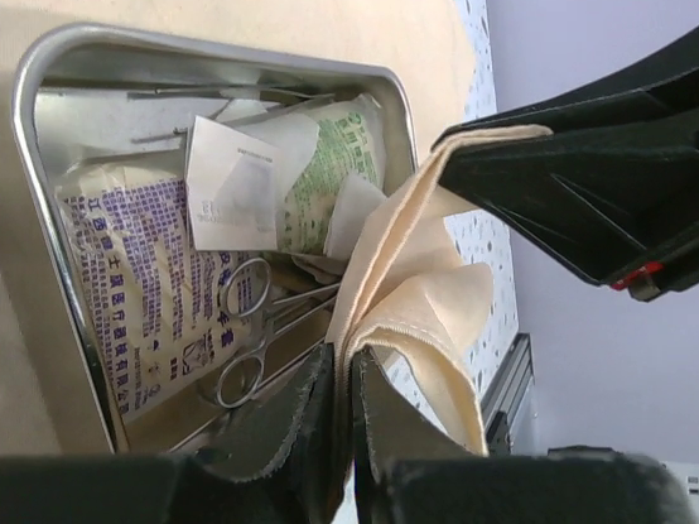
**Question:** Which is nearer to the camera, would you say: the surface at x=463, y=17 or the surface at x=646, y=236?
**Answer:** surface at x=646, y=236

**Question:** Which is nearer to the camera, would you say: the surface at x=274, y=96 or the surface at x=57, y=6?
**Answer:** surface at x=57, y=6

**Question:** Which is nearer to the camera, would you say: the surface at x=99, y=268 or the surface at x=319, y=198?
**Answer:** surface at x=99, y=268

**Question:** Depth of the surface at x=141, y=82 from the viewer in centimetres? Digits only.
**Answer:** 19.7

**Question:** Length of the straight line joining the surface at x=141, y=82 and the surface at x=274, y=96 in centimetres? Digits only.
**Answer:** 8.0

